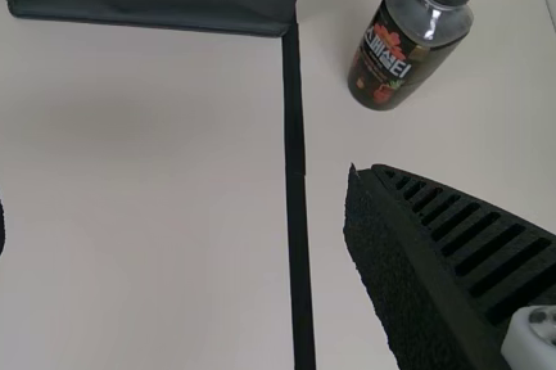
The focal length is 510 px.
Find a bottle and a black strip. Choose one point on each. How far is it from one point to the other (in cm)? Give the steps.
Bottle: at (424, 17), depth ≈ 39.3 cm
Black strip: at (293, 104), depth ≈ 50.4 cm
Gap across the image ≈ 10.4 cm
Depth gap = 50.4 - 39.3 = 11.1 cm
Total distance = √(gap across the image² + depth gap²) = √(10.4² + 11.1²) = 15.2 cm
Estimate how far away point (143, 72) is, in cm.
50.6
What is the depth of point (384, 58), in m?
0.438
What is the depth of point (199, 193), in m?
0.457
